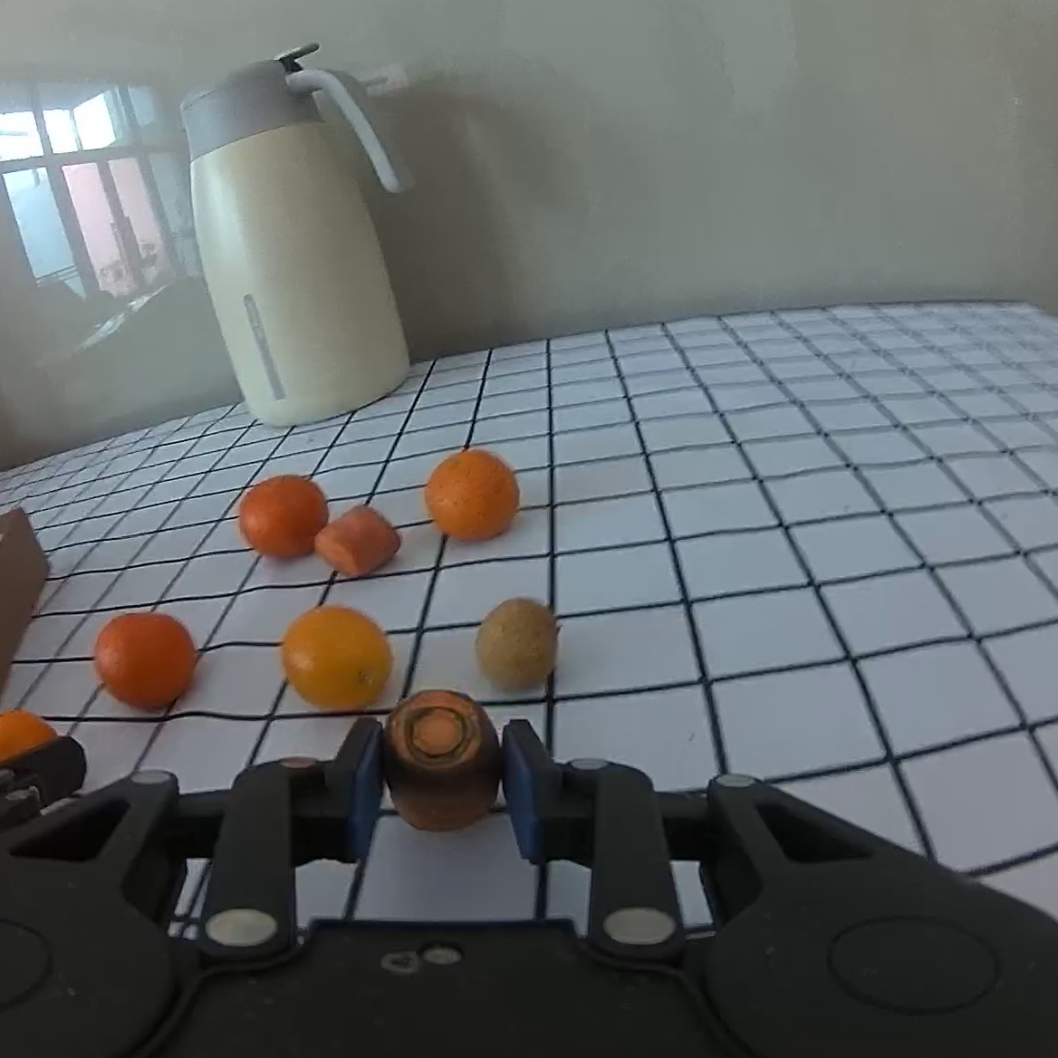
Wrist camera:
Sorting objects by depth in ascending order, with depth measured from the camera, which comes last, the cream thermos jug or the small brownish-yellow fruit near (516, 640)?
the cream thermos jug
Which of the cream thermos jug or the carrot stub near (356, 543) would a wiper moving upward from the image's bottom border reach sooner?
the carrot stub
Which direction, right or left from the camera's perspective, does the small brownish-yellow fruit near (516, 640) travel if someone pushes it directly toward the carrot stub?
left
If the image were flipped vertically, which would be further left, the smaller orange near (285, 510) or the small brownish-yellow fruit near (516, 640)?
the smaller orange
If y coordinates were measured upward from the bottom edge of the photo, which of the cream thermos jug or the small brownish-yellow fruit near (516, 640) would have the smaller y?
the small brownish-yellow fruit
